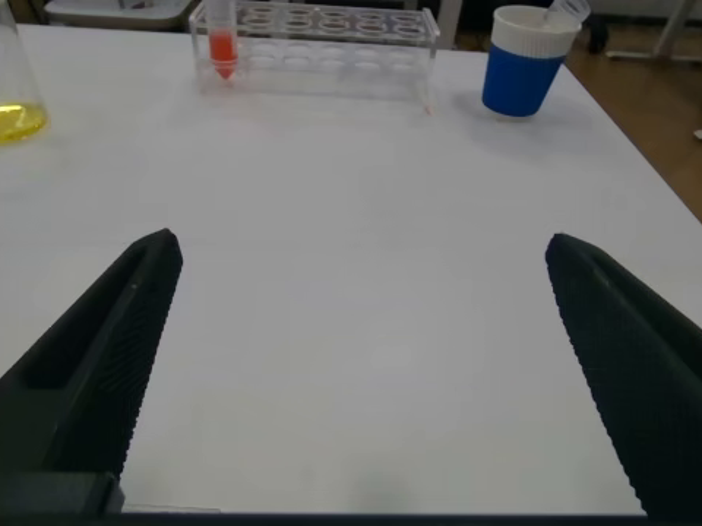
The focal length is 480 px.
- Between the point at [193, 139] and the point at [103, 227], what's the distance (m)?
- 0.133 m
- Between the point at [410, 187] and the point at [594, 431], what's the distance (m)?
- 0.222 m
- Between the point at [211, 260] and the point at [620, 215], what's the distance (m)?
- 0.317 m
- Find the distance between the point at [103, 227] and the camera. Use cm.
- 33.2 cm
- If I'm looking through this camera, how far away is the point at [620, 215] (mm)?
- 384 mm
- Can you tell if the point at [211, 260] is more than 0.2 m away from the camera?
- Yes
